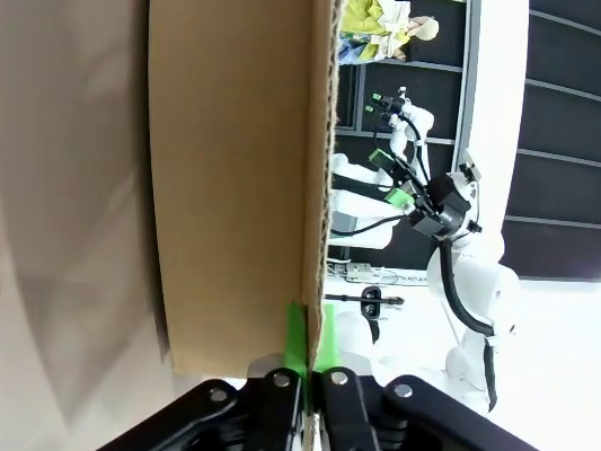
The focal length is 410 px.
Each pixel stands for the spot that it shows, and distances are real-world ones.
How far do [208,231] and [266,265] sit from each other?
4.0 cm

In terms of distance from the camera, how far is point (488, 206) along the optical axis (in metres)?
4.609

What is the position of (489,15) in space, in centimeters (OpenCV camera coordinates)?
(211.5, -232.5, 378.4)

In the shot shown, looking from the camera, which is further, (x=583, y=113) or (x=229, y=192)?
(x=583, y=113)

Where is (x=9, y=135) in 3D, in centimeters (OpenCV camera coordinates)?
(-10.6, -3.3, 12.0)

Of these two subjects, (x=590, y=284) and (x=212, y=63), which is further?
(x=590, y=284)

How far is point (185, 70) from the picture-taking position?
0.673 feet

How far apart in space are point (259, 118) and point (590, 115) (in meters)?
5.632

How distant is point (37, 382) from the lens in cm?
14.0

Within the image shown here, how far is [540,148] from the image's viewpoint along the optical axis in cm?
437.0

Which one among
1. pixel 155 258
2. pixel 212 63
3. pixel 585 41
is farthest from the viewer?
pixel 585 41

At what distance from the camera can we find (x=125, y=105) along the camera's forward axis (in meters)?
0.209

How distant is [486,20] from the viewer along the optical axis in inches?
149.97

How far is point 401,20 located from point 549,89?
109.57 inches

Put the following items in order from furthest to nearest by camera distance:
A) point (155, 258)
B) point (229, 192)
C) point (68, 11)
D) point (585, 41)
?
point (585, 41)
point (155, 258)
point (229, 192)
point (68, 11)

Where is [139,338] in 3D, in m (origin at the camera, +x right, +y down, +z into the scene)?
(-0.105, 0.074, 0.246)

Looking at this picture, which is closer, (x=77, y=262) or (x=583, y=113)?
(x=77, y=262)

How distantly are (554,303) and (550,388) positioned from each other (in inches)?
58.36

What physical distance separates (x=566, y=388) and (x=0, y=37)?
5010 mm

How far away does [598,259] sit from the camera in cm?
494.8

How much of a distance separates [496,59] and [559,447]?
164.48 inches

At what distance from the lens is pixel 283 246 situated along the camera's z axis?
0.233 meters

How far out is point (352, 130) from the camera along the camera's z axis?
14.604 ft
